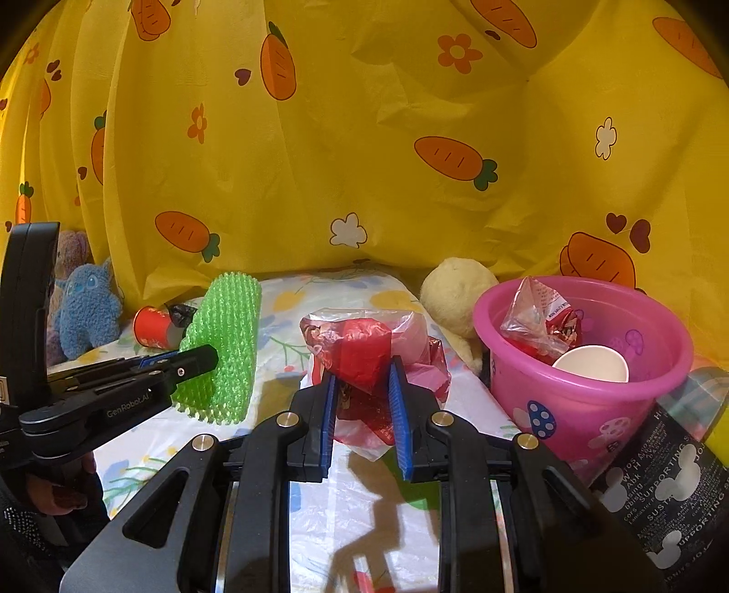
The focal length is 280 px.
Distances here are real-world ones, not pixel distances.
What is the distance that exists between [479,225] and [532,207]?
0.124 meters

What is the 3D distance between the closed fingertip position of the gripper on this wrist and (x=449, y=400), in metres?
0.150

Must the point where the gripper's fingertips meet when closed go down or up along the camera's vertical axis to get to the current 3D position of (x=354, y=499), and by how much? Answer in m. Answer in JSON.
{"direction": "down", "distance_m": 0.108}

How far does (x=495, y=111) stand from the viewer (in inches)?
16.06

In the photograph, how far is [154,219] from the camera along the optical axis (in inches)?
18.02

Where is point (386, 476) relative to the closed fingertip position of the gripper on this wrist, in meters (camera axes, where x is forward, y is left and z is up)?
(0.052, -0.017, -0.097)

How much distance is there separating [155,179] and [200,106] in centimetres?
17.9

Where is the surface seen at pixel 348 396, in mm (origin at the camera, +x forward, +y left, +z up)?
(116, 6, -42)

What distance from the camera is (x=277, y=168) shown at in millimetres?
390

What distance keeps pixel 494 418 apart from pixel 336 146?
440 millimetres

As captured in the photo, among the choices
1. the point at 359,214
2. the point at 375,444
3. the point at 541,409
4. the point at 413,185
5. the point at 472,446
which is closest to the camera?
the point at 472,446

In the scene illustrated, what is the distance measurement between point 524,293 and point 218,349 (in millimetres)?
242

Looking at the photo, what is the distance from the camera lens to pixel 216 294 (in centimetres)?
20.9

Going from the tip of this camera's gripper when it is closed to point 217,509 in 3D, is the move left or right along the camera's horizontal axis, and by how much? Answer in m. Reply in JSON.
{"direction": "left", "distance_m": 0.039}

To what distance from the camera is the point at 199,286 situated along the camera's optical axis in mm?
534

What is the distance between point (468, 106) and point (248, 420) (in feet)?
1.968

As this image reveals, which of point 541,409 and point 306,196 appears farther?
point 306,196

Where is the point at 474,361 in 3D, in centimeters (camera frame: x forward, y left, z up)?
(46.6, -20.0, -11.2)

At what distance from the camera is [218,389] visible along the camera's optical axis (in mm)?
172

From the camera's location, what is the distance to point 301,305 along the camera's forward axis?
447 millimetres

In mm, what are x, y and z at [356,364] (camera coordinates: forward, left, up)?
(107, 3, -26)

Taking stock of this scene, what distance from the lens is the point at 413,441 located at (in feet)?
0.232

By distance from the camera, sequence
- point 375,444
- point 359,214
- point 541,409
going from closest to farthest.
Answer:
point 375,444 → point 541,409 → point 359,214

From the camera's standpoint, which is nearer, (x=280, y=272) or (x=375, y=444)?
(x=375, y=444)

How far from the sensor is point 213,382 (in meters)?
0.172

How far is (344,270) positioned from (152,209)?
436mm

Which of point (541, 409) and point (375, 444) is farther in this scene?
point (541, 409)
